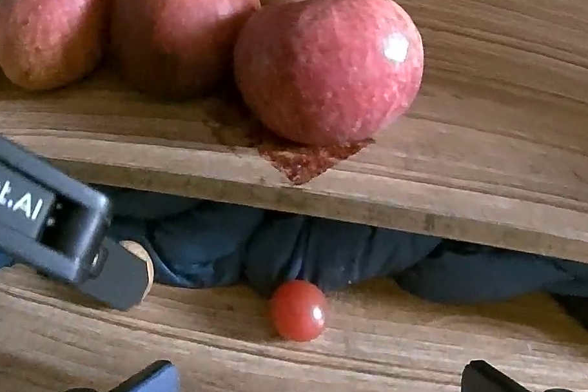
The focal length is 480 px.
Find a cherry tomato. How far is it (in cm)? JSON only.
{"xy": [299, 302], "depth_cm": 19.4}
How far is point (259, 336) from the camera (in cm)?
20.5
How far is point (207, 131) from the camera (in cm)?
18.7
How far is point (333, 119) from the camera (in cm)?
16.0
